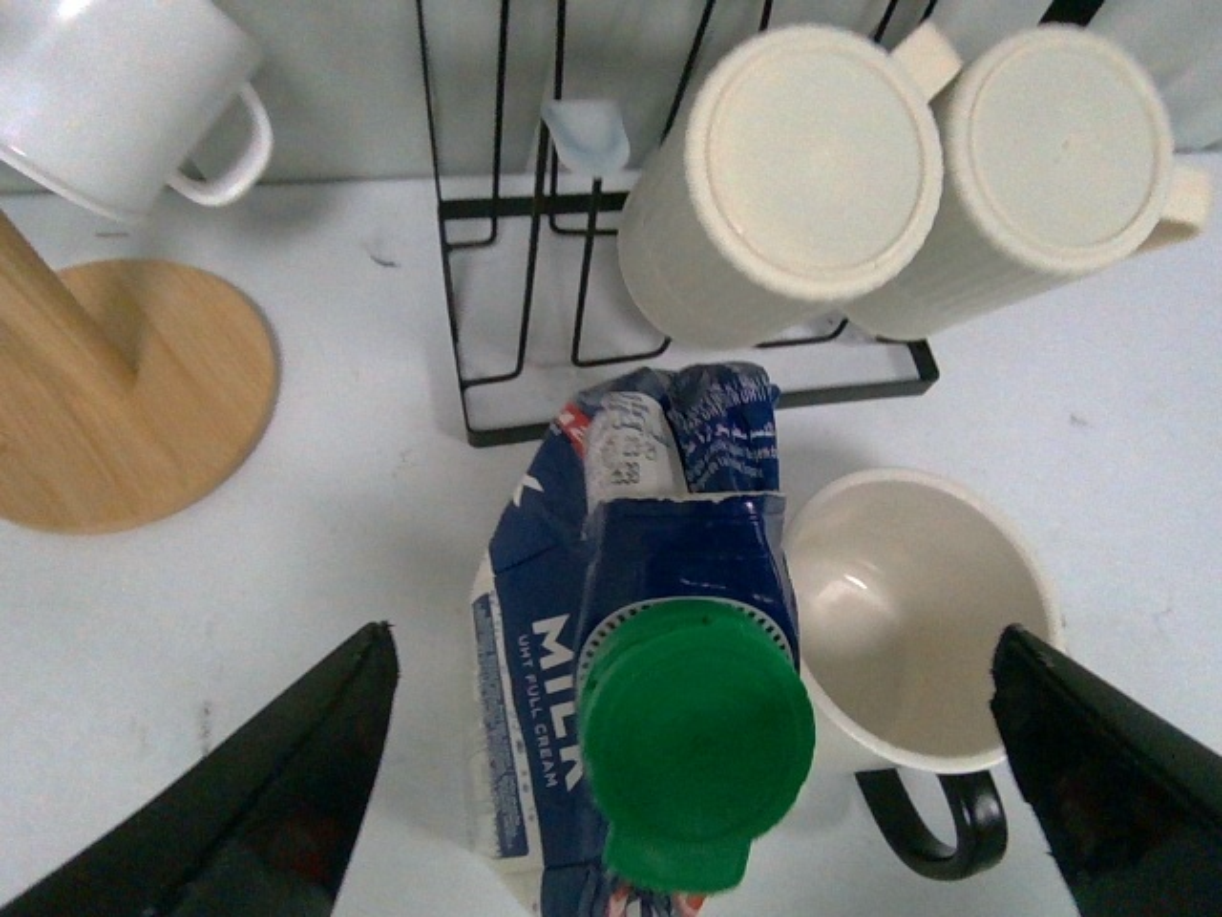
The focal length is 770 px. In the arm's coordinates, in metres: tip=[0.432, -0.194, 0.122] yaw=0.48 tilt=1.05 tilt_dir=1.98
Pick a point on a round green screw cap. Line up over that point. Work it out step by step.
Round green screw cap: at (694, 711)
Going straight down, the gripper lands at: (678, 630)
Offset right in the picture ≈ 0.001 m
Offset up in the picture ≈ -0.011 m
Picture right, in the arm's axes = (cos(yaw), sin(yaw)) = (cos(0.48), sin(0.48)) = (0.887, 0.462)
Picture up, in the arm's axes = (-sin(yaw), cos(yaw)) = (-0.462, 0.887)
Move = offset right * picture right + offset up * picture up = 0.001 * (0.887, 0.462) + (-0.011) * (-0.462, 0.887) = (0.006, -0.009) m
Target = tip + move = (0.432, -0.194) + (0.006, -0.009) = (0.438, -0.203) m
Length of the move = sqrt(0.006^2 + (-0.009)^2) = 0.011 m
Lined up before the move (within 0.02 m)? 0.011 < 0.02, so yes
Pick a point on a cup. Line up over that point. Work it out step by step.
Cup: at (909, 574)
Going straight down, the gripper lands at: (678, 630)
Offset right in the picture ≈ 0.132 m
Offset up in the picture ≈ 0.082 m
Picture right, in the arm's axes = (cos(yaw), sin(yaw)) = (cos(0.48), sin(0.48)) = (0.887, 0.462)
Picture up, in the arm's axes = (-sin(yaw), cos(yaw)) = (-0.462, 0.887)
Move = offset right * picture right + offset up * picture up = 0.132 * (0.887, 0.462) + 0.082 * (-0.462, 0.887) = (0.079, 0.134) m
Target = tip + move = (0.432, -0.194) + (0.079, 0.134) = (0.511, -0.060) m
Length of the move = sqrt(0.079^2 + 0.134^2) = 0.156 m
Lined up before the move (within 0.02 m)? 0.156 >= 0.02, so no
